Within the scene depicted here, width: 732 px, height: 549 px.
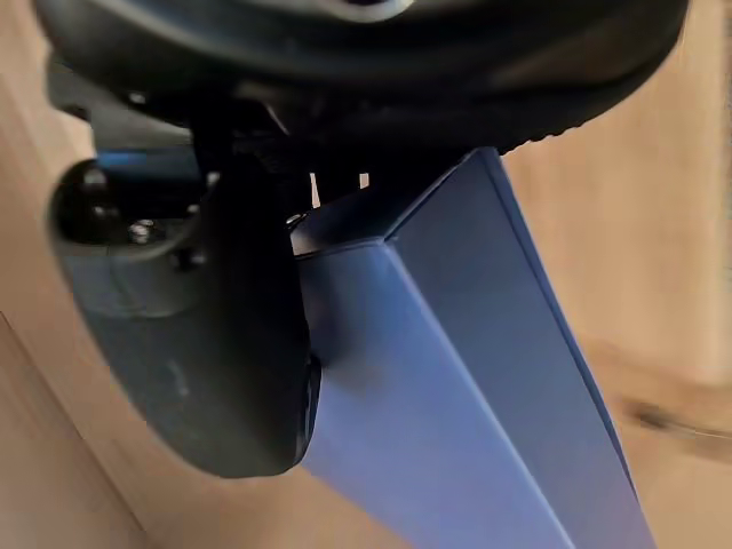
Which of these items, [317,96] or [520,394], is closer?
[317,96]

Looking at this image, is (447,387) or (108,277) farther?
(447,387)

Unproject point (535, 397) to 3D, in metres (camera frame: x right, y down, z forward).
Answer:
(0.040, 0.029, 0.085)

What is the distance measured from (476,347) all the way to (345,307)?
2.9cm

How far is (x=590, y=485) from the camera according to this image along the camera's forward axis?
105mm

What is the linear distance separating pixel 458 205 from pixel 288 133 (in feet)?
0.114

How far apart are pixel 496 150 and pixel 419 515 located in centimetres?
13.6

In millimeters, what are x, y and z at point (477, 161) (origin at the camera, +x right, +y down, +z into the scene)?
(22, -24, 73)

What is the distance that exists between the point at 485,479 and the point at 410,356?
49 mm

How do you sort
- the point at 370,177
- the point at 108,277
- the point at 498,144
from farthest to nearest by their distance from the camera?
the point at 370,177, the point at 498,144, the point at 108,277

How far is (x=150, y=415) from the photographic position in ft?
0.204

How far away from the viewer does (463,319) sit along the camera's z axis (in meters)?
0.071

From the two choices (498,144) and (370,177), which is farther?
(370,177)

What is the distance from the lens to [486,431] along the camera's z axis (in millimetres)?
81

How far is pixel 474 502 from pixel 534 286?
0.073 meters

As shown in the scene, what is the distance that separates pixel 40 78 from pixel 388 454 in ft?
1.940

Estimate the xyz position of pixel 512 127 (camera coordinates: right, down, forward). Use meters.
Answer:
(0.025, -0.027, 0.063)

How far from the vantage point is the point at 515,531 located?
0.357ft

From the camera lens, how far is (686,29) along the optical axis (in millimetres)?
366

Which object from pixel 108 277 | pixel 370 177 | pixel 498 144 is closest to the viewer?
pixel 108 277

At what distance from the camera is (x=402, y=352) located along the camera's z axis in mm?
76

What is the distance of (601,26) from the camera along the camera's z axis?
0.045 m

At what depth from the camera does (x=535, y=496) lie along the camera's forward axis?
9.0cm
